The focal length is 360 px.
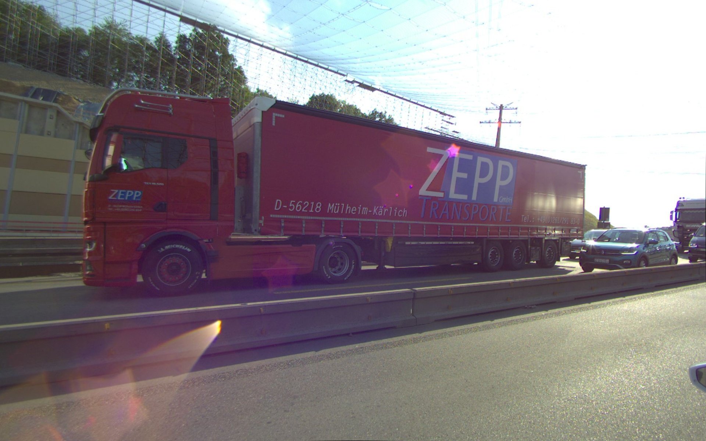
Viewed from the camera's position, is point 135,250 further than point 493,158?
No

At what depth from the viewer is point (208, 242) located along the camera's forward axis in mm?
7222

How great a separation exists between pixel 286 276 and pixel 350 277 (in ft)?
5.48

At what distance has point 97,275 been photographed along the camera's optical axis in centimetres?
631

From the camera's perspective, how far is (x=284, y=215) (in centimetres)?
810

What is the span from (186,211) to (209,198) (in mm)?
485

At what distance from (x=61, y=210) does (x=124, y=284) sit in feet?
147

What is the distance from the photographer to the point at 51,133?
4145 centimetres

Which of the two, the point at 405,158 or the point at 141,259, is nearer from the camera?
the point at 141,259

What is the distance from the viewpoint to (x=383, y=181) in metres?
9.52

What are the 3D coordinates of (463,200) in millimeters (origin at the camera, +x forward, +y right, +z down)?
(11168, 3330, -672)

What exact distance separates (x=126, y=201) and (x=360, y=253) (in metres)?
5.21

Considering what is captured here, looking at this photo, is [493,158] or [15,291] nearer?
[15,291]

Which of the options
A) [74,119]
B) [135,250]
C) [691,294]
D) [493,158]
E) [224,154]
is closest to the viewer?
[135,250]

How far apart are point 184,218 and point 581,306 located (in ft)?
25.4

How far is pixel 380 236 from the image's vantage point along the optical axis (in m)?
9.85

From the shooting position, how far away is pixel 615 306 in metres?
6.75

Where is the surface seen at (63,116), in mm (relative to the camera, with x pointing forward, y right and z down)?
(42467, -34309, -12017)

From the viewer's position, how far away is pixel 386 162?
31.2 ft

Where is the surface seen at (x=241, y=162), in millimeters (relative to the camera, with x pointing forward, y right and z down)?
(8179, -2570, -1323)

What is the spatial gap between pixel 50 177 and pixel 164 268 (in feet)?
150

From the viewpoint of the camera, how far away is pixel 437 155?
10.5 metres

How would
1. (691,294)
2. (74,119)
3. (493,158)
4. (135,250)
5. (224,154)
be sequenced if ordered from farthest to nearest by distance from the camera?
1. (74,119)
2. (493,158)
3. (691,294)
4. (224,154)
5. (135,250)
